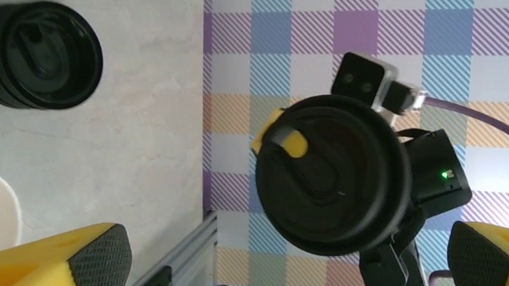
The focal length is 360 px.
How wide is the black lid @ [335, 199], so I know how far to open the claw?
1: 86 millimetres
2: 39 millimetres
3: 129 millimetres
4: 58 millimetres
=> 1: 86 millimetres
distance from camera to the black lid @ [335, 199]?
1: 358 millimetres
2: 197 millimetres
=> 2: 197 millimetres
